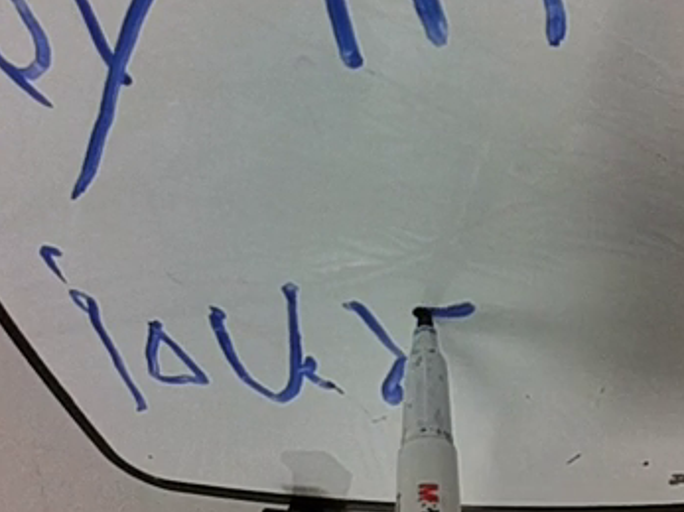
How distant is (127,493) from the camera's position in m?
0.255

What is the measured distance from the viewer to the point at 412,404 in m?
0.121

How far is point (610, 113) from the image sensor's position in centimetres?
10.5

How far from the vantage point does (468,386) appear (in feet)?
0.516

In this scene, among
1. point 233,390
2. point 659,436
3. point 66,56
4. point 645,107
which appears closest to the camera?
point 645,107

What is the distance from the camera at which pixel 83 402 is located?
0.208 meters

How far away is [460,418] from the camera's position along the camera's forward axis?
165 mm

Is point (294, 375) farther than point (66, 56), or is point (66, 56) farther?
point (294, 375)

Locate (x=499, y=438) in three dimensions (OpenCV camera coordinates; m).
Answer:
(0.040, 0.047, 0.168)

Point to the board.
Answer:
[665, 190]

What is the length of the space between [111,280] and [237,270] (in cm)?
3.7

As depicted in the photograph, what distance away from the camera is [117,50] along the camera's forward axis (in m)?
0.120

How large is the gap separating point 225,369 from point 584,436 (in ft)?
0.310

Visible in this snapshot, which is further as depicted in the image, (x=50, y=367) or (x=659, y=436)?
(x=50, y=367)

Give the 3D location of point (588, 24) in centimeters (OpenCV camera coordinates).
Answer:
(3.8, -3.6, 9.6)

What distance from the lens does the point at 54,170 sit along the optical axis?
0.475ft

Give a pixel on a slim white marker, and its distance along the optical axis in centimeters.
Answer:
(426,485), 10.2 centimeters

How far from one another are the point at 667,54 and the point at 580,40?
1.4 centimetres

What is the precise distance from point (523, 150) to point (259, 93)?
0.158 ft
